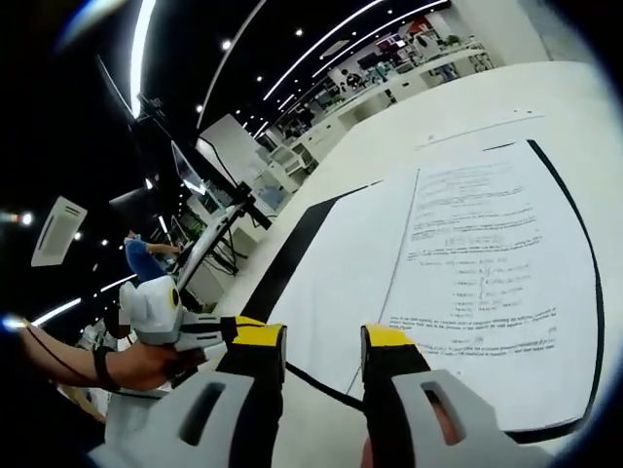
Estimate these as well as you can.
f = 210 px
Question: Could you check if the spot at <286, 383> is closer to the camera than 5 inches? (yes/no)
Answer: No

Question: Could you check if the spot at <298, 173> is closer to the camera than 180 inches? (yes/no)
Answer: Yes

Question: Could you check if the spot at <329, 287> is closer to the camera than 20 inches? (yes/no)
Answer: Yes

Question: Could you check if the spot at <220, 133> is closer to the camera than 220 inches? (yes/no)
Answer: Yes

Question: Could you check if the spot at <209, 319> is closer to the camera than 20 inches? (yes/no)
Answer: Yes

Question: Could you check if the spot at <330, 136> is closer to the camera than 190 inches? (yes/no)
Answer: Yes

